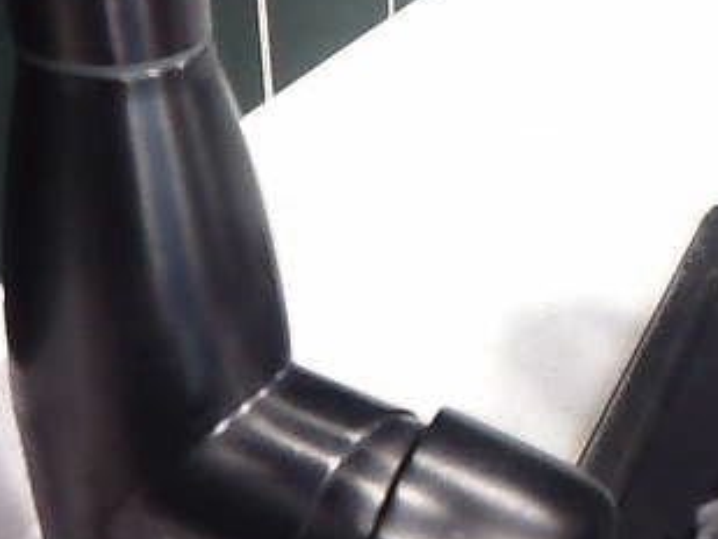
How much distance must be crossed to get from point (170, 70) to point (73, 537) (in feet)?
0.247

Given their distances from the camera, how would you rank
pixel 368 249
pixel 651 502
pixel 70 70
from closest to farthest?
pixel 70 70
pixel 651 502
pixel 368 249

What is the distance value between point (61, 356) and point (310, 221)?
0.187m

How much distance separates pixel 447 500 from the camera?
0.142m

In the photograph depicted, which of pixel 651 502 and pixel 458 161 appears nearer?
pixel 651 502

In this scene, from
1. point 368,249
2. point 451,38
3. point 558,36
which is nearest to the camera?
point 368,249

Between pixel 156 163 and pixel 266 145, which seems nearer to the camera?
pixel 156 163

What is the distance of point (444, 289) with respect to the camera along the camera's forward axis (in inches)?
13.15

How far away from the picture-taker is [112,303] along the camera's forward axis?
0.144 metres

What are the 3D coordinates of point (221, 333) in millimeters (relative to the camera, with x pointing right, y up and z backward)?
(-19, -9, -152)

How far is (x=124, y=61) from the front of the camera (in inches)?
5.15

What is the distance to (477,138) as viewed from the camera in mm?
417

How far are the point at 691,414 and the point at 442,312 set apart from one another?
0.083 metres

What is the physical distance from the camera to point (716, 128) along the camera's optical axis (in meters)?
0.423

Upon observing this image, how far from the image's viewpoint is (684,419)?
0.274 meters

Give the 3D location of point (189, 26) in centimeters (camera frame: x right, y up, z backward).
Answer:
(-2.1, 3.0, -13.4)

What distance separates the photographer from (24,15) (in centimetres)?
13.0

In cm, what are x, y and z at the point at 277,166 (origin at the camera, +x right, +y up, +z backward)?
(-2.3, 3.0, -30.6)

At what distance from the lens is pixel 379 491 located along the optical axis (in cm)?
14.5

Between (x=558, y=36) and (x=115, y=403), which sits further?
(x=558, y=36)

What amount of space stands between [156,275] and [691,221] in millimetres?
265

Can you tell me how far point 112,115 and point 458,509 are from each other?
0.067 metres

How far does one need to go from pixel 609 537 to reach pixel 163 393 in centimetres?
6.4
